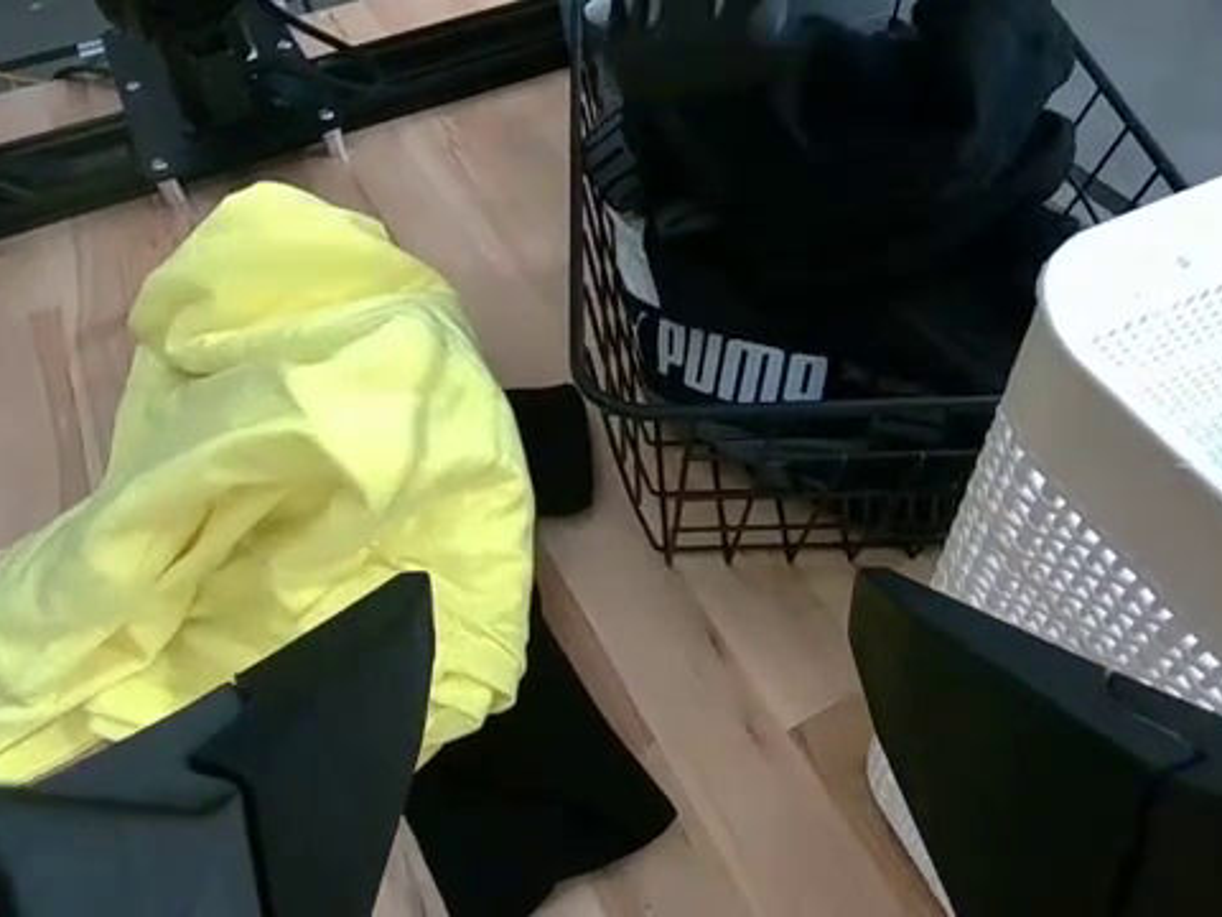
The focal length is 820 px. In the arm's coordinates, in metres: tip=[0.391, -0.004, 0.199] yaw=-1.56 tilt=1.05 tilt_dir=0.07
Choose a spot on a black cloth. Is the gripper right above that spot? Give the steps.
Black cloth: pixel (540, 775)
Spot straight below the gripper: (675, 910)
Gap right in the picture ≈ -0.045 m
Gap up in the picture ≈ 0.040 m
Picture right, in the arm's axes = (cos(yaw), sin(yaw)) = (cos(-1.56), sin(-1.56)) = (0.011, -1.000)
Picture up, in the arm's axes = (-sin(yaw), cos(yaw)) = (1.000, 0.011)
Move = gap right * picture right + gap up * picture up = -0.045 * (0.011, -1.000) + 0.040 * (1.000, 0.011) = (0.040, 0.045) m
Goal = tip + move = (0.391, -0.004) + (0.040, 0.045) = (0.431, 0.041) m
Length of the move = sqrt(0.040^2 + 0.045^2) = 0.060 m
Lined up (within 0.02 m)? 0.060 >= 0.02, so no
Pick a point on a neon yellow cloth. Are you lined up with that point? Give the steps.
Neon yellow cloth: pixel (296, 485)
Spot straight below the gripper: (675, 910)
Gap right in the picture ≈ -0.118 m
Gap up in the picture ≈ 0.113 m
Picture right, in the arm's axes = (cos(yaw), sin(yaw)) = (cos(-1.56), sin(-1.56)) = (0.011, -1.000)
Picture up, in the arm's axes = (-sin(yaw), cos(yaw)) = (1.000, 0.011)
Move = gap right * picture right + gap up * picture up = -0.118 * (0.011, -1.000) + 0.113 * (1.000, 0.011) = (0.112, 0.119) m
Goal = tip + move = (0.391, -0.004) + (0.112, 0.119) = (0.503, 0.115) m
Length of the move = sqrt(0.112^2 + 0.119^2) = 0.163 m
Lined up (within 0.02 m)? 0.163 >= 0.02, so no
